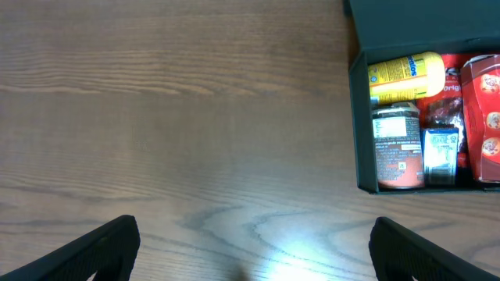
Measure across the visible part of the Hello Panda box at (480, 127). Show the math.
True span ~ 14.4 cm
Endpoints: (480, 56), (480, 180)
Span in the image = 180 - 56 = 124 px
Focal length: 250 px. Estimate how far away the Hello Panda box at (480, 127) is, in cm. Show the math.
Depth = focal length * true span / span in the image = 250 * 14.4 / 124 = 29.0 cm
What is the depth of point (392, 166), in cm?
31.2
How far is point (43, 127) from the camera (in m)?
0.488
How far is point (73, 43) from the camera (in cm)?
49.1
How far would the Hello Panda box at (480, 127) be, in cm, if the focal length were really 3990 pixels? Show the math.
Depth = focal length * true span / span in the image = 3990 * 14.4 / 124 = 463.4 cm
